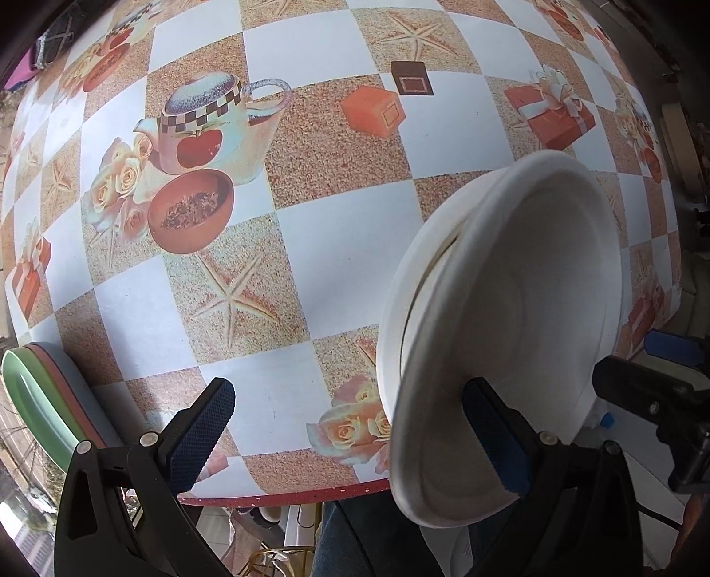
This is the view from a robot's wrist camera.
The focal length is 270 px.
Prompt: Distance, the point at (139, 345) to the point at (336, 480) (centimetres)?
Response: 14.6 cm

Prompt: Is the distance from the camera to the point at (423, 135) smaller than the distance from the camera to the point at (286, 491)? Return a boolean.
Response: True

Prompt: What depth would a depth sensor at the camera report for the point at (139, 345) (centimetres)?
Response: 12.3 cm

Prompt: Depth check: which is nearer the camera, the point at (336, 480) or the point at (382, 256)?
Response: The point at (382, 256)

Prompt: Where along the depth axis is the point at (342, 352), counting from the camera (centimetres)?
Response: 13.2 cm

Prompt: Tell me the distance between the camera and the point at (304, 256). (in centimetres)
Response: 12.1 cm

